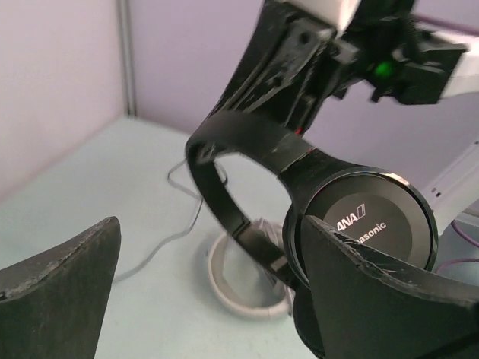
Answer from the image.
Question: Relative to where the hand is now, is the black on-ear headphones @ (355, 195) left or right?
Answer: Going by the photo, right.

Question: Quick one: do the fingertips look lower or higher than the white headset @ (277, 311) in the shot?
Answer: The fingertips are higher in the shot.

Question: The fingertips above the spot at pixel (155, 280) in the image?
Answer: Yes.

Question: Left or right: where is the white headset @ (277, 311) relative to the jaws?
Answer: For the white headset @ (277, 311), it's right.

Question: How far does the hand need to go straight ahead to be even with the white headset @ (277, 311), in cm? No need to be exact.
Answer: Roughly 9 centimeters.

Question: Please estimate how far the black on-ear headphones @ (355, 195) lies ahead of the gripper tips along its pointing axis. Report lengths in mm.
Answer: Looks like 14 millimeters.

